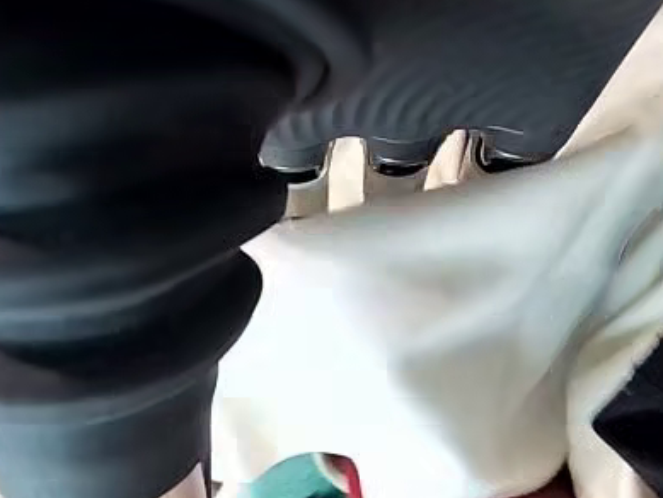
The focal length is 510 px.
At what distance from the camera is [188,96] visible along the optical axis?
0.156ft

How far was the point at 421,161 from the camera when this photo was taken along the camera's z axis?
0.115 metres

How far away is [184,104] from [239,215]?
0.045 ft

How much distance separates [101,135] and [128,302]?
0.033m

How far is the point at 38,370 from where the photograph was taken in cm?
7.9

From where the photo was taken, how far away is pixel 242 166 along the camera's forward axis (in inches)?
2.29

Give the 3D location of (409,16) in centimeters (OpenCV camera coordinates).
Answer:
(0.8, -2.4, 5.7)

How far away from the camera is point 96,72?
0.042 m

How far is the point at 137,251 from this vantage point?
0.167 ft

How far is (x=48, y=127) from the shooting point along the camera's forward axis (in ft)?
0.171

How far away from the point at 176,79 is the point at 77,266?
2.2 centimetres

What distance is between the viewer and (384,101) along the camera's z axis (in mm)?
104

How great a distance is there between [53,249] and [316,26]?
34mm

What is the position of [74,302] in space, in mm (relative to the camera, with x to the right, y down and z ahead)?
(-35, 7, 69)

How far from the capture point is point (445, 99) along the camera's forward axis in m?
0.094

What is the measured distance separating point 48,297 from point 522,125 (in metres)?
0.075

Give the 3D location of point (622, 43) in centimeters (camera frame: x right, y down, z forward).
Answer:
(4.1, -2.9, 7.7)
